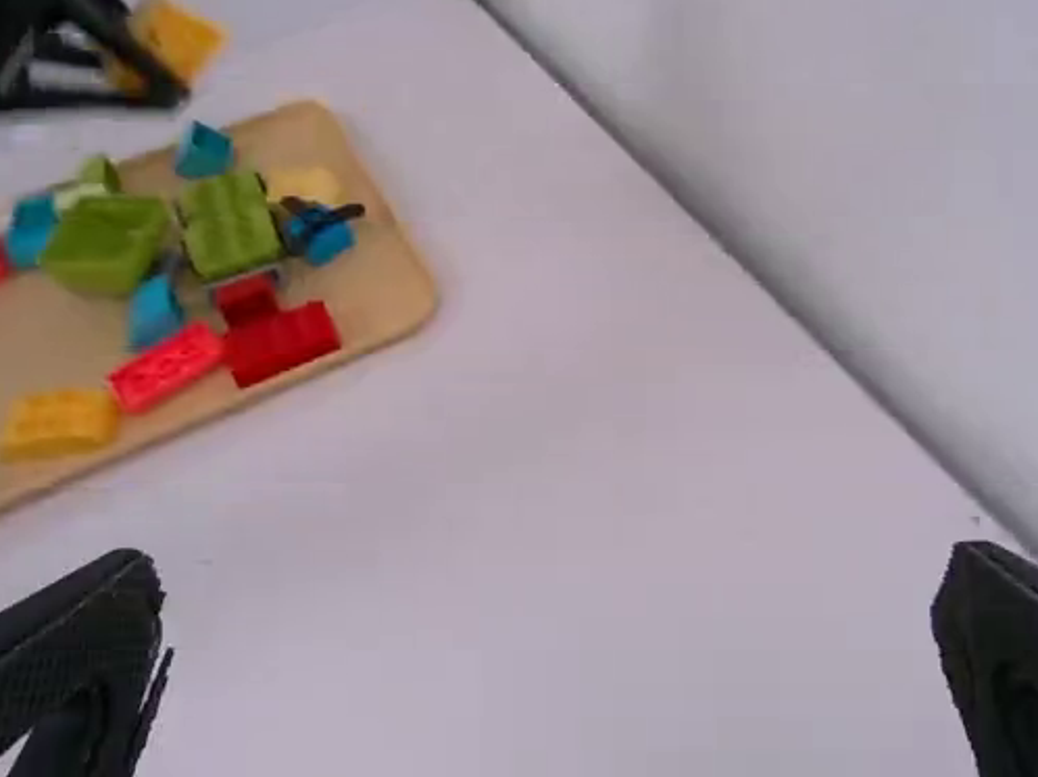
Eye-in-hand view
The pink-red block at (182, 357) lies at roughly 0.485 meters from the camera.
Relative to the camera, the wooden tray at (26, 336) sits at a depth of 0.521 meters.
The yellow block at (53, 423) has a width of 0.036 meters.
